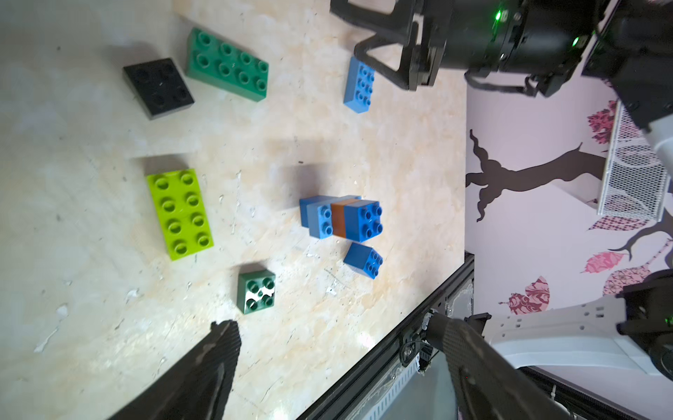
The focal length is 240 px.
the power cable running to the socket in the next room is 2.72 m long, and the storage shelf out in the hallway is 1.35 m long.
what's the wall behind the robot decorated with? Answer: dark branches and pinkish-red leaf shapes
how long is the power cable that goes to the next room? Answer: the power cable is 2.72 m long.
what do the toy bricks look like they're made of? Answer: hard plastic
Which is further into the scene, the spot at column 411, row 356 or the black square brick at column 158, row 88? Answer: the spot at column 411, row 356
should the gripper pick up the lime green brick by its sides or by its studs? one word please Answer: sides
